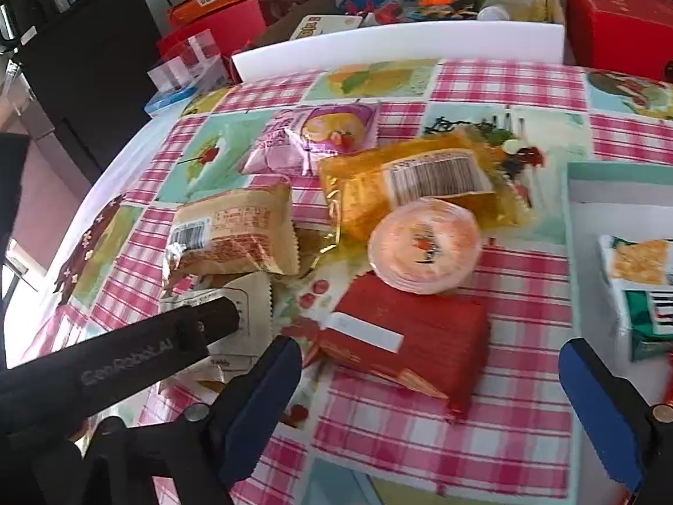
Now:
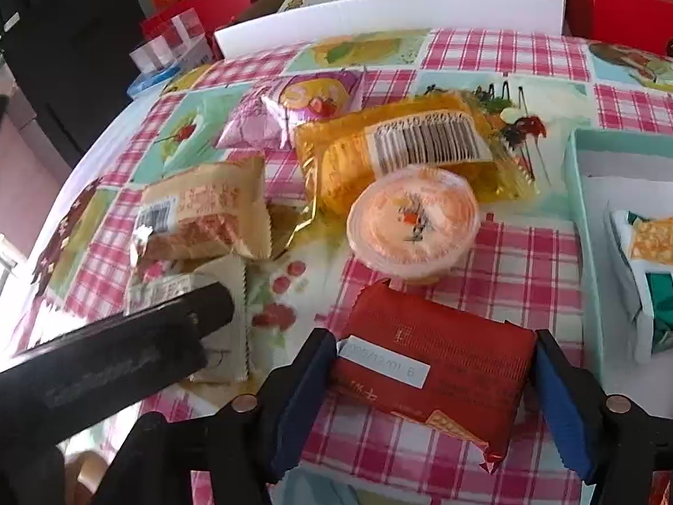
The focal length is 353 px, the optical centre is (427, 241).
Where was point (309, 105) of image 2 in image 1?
[329, 138]
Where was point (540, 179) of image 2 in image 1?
[537, 206]
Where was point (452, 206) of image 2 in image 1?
[458, 234]
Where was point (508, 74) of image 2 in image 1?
[510, 106]
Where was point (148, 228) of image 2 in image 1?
[181, 245]
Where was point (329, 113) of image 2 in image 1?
[347, 146]
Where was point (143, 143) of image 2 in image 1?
[166, 163]
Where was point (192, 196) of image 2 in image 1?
[226, 217]
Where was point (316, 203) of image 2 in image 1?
[339, 229]
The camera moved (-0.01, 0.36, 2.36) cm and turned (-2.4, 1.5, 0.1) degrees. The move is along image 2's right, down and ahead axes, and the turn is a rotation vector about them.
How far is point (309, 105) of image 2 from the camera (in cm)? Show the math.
In image 1: (329, 138)
Lens distortion: too large to triangulate
Depth: about 18.4 cm
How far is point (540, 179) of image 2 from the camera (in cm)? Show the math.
In image 1: (537, 206)
Lens distortion: small
Without the rotation = (537, 206) rotated by (2.4, -1.5, -0.1) degrees = (527, 191)
Parallax in x = 527 - 540 = -13 px
Pixels from centre = 527 - 427 = 100 px
Depth = (focal length * move right - pixels from centre * move ahead) / parallax = (353 * (-0.01) - 100 * 2.36) / (-13) = (-3.53 - 236) / (-13) = -239.53 / (-13) = 18.4 cm
